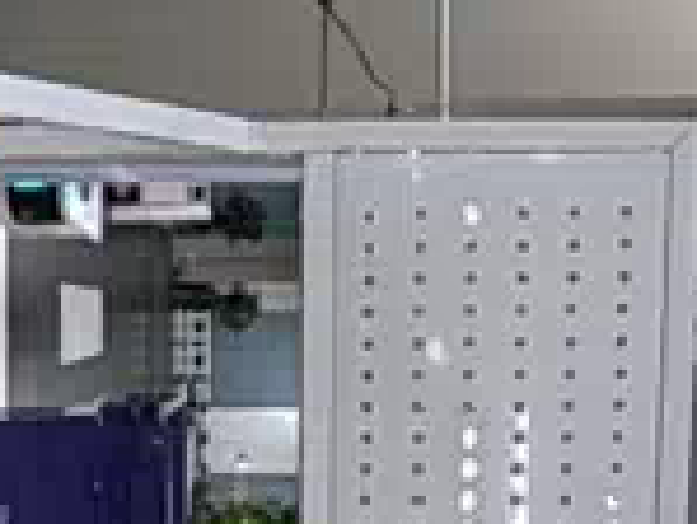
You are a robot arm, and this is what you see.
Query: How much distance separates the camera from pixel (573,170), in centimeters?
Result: 54.3cm.
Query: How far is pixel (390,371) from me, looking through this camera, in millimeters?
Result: 538mm.
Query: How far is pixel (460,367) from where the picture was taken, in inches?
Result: 21.3in.
